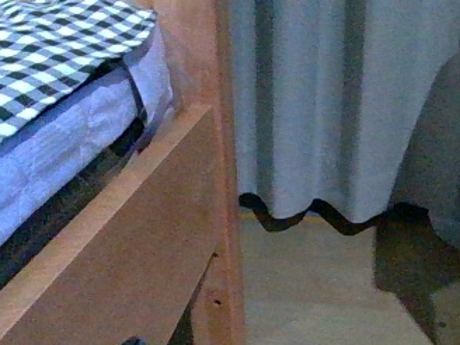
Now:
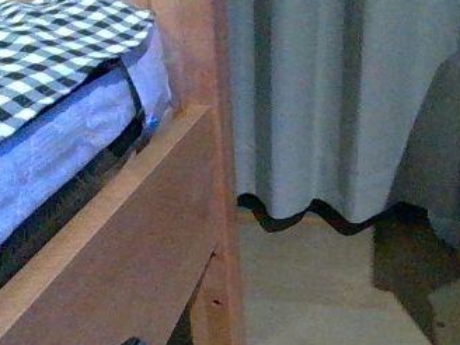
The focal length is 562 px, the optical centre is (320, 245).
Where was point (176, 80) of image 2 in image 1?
[177, 80]
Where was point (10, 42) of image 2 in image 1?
[12, 42]
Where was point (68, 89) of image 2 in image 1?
[69, 88]
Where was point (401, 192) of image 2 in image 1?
[403, 193]
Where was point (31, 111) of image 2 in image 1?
[33, 110]
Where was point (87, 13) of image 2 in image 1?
[89, 12]
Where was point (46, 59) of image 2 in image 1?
[48, 59]
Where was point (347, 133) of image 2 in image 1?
[348, 133]
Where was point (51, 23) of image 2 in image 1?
[52, 22]
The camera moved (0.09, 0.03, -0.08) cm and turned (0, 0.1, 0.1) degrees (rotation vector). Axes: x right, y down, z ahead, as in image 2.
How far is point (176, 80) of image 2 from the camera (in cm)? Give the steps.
Match in image 1: (177, 80)
Lens distortion: small
Corrected for the turn = (177, 80) rotated by (0, -0.1, -0.1) degrees = (176, 80)
Disparity in x = 176 − 176 = 0 px, too small to triangulate
Depth ≈ 55.5 cm
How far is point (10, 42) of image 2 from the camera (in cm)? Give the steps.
Match in image 1: (12, 42)
Lens distortion: small
Corrected for the turn = (12, 42) rotated by (0, -0.1, -0.1) degrees = (10, 42)
Disparity in x = 10 − 10 = 0 px, too small to triangulate
Depth ≈ 37.8 cm
